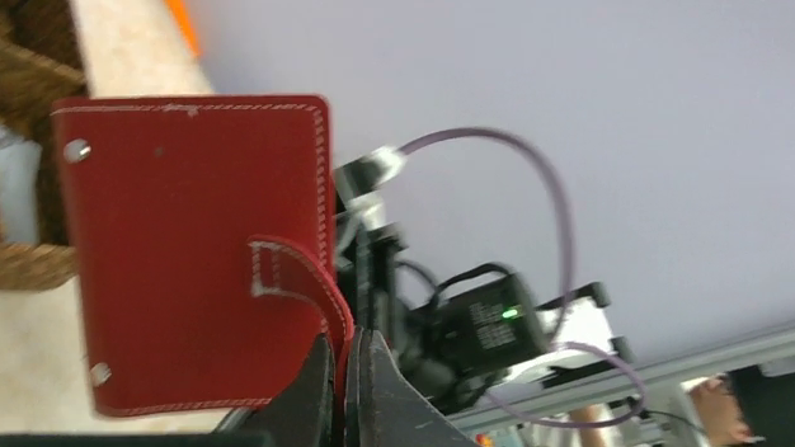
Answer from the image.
Teleop here, how wide is the red cover so I can set the jaws? Round it. Tell me briefly.
Answer:
Something like 8 centimetres.
Depth estimate for the red cover, please. Round it. Tell me briefly.
Answer:
Roughly 17 centimetres.
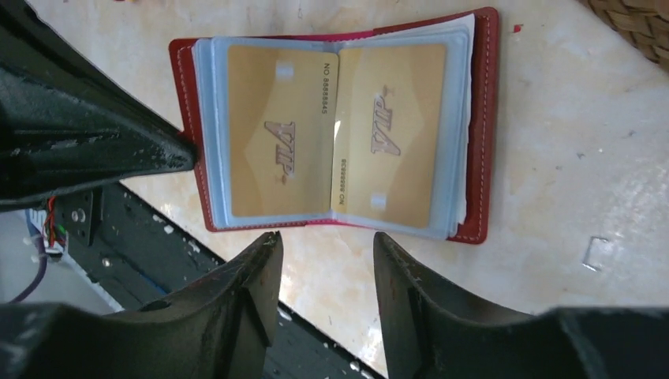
Teleop here, how wide is the gold card seen at (282, 79) so I can set the jaws? Round it. Tell me briefly.
Answer:
Something like 5 centimetres.
Depth estimate for the gold card seen at (282, 79), please. Round it. Tell me briefly.
Answer:
Roughly 16 centimetres.
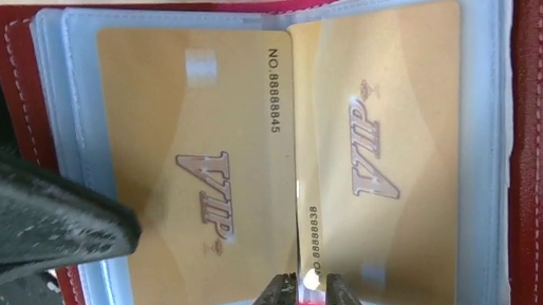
Teleop here, how wide is the tan card seen at (198, 84) so I can set the jaws? Round it. Tell me briefly.
Answer:
Something like 5 centimetres.
Depth estimate for the tan card seen at (198, 84), please. Round it. Tell me briefly.
Answer:
Roughly 13 centimetres.
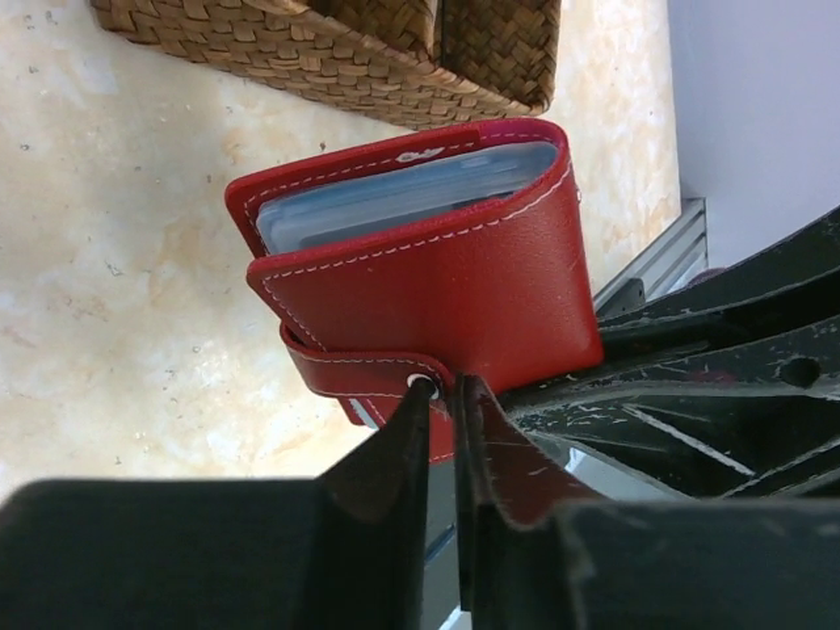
Depth estimate for the red cover, please. Round it. Tell me briefly.
Answer:
Roughly 13 centimetres.
